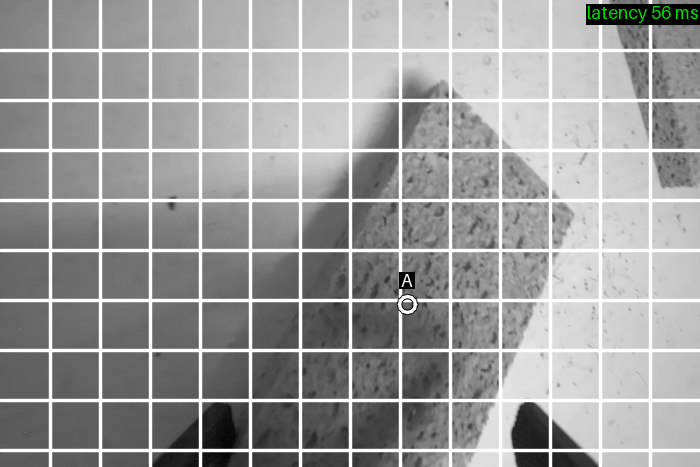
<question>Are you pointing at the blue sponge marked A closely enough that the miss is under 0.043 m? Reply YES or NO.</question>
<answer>YES.</answer>
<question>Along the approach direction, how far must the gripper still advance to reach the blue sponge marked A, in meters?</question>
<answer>0.021 m.</answer>
